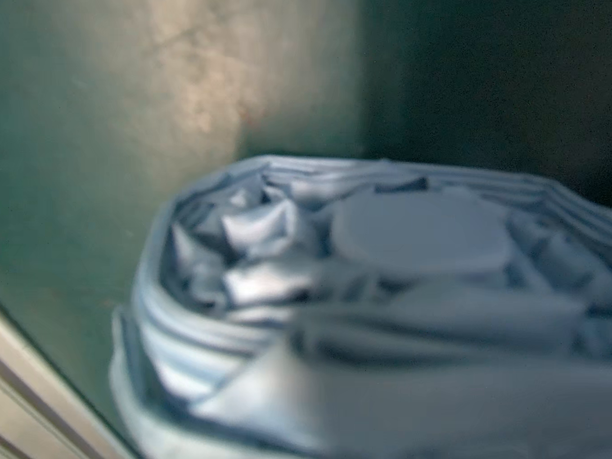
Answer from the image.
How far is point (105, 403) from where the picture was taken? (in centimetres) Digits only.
11.2
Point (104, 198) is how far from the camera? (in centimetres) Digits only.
6.6
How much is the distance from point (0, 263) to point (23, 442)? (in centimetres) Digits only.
9.4
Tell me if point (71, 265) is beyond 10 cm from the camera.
No.
